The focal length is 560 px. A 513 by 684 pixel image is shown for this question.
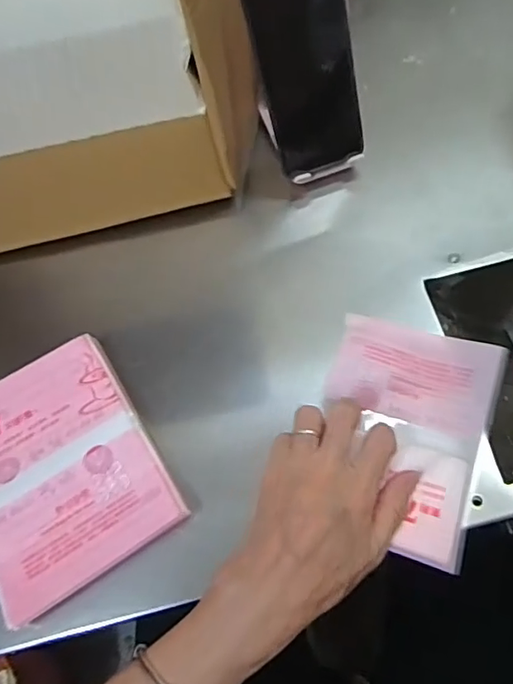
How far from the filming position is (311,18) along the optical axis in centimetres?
41.6

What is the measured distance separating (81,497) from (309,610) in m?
0.173

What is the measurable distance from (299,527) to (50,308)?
0.440 meters

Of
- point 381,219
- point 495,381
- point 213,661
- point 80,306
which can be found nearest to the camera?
point 213,661

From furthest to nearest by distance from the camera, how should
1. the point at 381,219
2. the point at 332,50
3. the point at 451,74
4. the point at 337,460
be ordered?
the point at 451,74 > the point at 381,219 > the point at 332,50 > the point at 337,460

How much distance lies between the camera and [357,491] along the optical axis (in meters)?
0.333

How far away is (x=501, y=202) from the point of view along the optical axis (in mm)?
468

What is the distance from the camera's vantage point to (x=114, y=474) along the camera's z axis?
0.396 metres

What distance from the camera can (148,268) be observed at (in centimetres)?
72.2

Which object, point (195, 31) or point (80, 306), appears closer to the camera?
point (195, 31)

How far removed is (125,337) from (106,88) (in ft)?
1.068

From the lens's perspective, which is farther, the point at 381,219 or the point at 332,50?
the point at 381,219

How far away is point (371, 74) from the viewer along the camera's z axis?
55.2cm

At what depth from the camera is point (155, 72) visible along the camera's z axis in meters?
0.504

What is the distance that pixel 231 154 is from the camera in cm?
46.6

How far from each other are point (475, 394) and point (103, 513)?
0.275 m

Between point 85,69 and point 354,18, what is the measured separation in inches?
11.45

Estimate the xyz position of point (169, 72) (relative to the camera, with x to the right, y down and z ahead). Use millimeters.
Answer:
(-77, -243, 509)

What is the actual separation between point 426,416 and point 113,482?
227mm

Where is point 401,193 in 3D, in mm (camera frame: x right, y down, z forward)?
(132, -134, 489)

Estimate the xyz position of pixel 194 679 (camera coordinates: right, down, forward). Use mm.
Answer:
(-33, 185, 309)

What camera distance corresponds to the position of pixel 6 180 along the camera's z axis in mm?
557
